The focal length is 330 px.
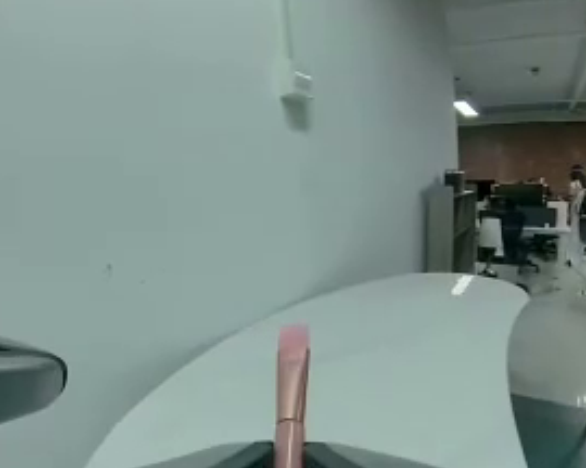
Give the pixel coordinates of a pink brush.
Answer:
[291, 451]

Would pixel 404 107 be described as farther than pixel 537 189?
No

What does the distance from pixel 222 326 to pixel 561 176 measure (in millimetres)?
5799

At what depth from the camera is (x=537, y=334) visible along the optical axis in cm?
227.8

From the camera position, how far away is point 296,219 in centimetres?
88.0

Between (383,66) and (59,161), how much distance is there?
4.055 ft

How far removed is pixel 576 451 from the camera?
925 mm

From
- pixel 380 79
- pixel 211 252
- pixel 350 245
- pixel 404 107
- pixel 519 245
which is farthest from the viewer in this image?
pixel 519 245

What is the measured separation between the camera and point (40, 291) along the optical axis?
16.42 inches

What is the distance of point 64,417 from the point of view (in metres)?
0.42

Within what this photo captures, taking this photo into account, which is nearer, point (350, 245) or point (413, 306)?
point (413, 306)

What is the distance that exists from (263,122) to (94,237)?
1.533 ft

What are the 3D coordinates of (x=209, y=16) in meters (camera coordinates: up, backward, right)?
(0.467, -0.641, -0.173)

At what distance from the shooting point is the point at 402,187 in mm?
1451

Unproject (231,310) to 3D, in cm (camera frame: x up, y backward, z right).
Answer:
(-17.0, -71.0, -13.8)

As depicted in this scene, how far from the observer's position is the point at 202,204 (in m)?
0.65

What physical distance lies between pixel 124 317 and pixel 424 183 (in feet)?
5.23

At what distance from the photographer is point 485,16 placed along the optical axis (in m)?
2.47
